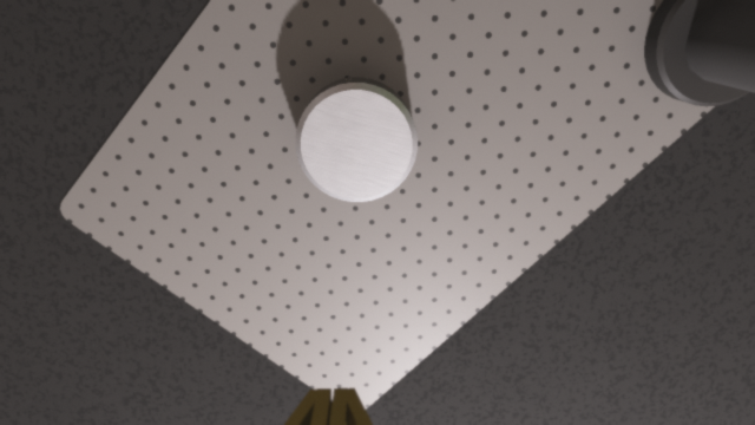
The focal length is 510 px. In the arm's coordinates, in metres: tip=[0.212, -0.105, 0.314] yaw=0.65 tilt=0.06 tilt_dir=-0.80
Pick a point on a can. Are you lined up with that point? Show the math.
Can: pixel (356, 139)
Where the gripper would land: (355, 133)
Gap right in the picture ~ 0.001 m
Gap up in the picture ~ -0.005 m
Picture right, in the arm's axes = (cos(yaw), sin(yaw)) = (cos(0.65), sin(0.65)) = (0.796, 0.605)
Picture up, in the arm's axes = (-sin(yaw), cos(yaw)) = (-0.605, 0.796)
Move = gap right * picture right + gap up * picture up = 0.001 * (0.796, 0.605) + (-0.005) * (-0.605, 0.796) = (0.004, -0.003) m
New position = tip + move = (0.212, -0.105) + (0.004, -0.003) = (0.216, -0.108) m
Distance to move = sqrt(0.004**2 + (-0.003)**2) = 0.005 m
Lined up (within 0.02 m)? 0.005 < 0.02, so yes
